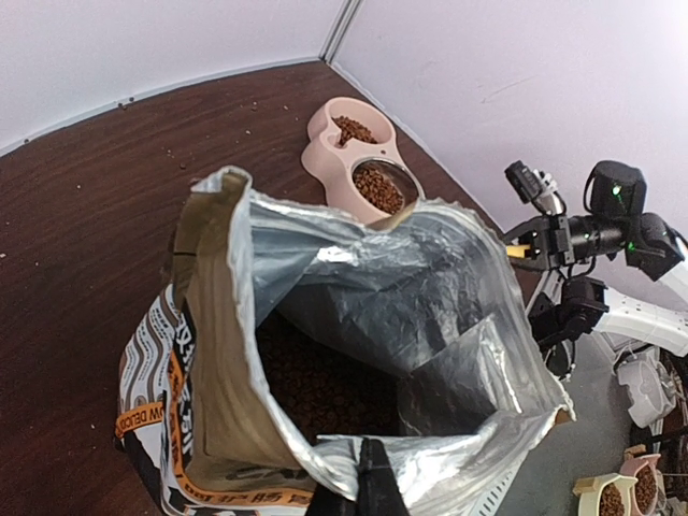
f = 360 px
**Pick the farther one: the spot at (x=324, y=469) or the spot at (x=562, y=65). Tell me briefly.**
The spot at (x=562, y=65) is further away.

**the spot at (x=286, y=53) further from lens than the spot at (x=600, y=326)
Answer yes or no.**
yes

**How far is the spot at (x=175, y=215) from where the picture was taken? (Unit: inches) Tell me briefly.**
The depth is 16.8 inches.

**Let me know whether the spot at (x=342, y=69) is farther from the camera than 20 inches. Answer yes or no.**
yes

